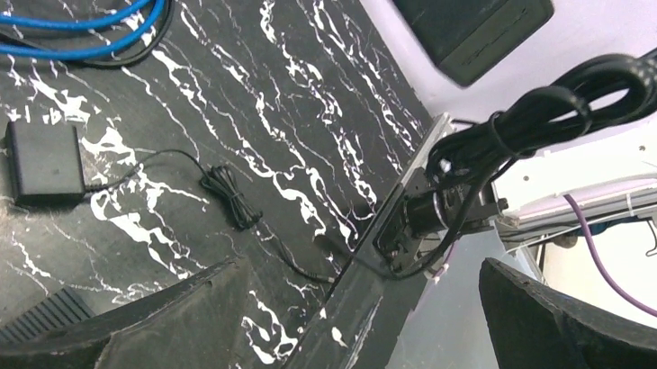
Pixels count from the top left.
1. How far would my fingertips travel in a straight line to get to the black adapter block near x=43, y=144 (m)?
approx 0.237 meters
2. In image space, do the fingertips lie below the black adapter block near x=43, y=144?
yes
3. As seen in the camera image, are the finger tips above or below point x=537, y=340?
above
